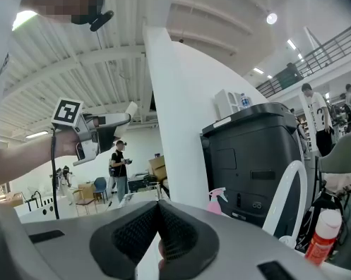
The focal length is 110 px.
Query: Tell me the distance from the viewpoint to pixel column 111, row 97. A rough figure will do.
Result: The depth is 2.30 metres.
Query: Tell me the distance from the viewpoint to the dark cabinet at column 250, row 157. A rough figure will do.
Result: The depth is 0.48 metres.
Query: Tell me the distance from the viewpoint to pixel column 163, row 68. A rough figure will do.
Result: The depth is 0.80 metres.
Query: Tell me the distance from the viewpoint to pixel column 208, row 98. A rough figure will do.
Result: The depth is 2.00 metres.
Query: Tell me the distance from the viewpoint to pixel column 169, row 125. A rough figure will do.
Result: The depth is 0.71 metres.
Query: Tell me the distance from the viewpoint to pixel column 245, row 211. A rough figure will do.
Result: The depth is 0.48 metres.
